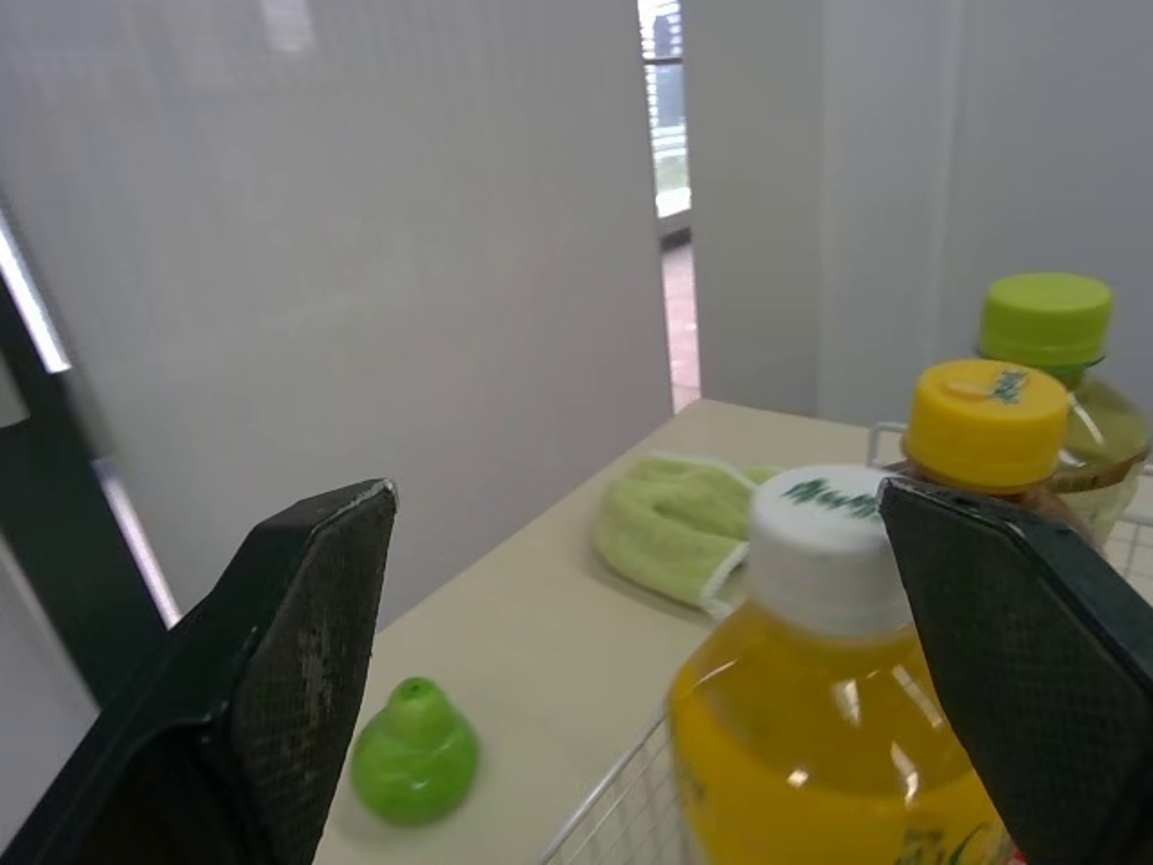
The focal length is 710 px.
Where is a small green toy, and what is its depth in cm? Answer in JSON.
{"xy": [418, 752], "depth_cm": 38.7}
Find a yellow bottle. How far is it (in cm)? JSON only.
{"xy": [818, 755], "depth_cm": 10.9}
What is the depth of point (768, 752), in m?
0.112
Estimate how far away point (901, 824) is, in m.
0.104
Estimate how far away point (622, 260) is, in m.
0.882
